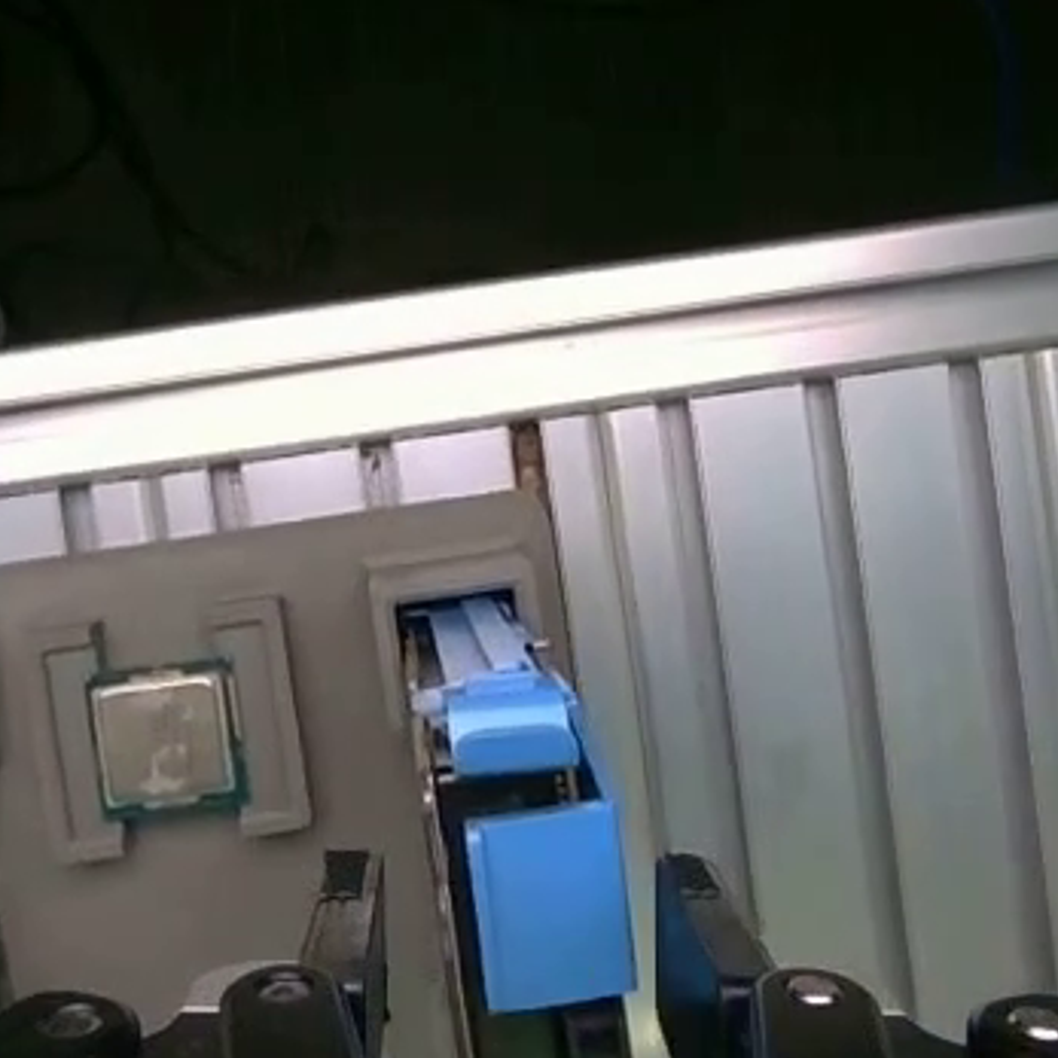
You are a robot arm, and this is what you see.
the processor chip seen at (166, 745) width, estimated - 3 cm
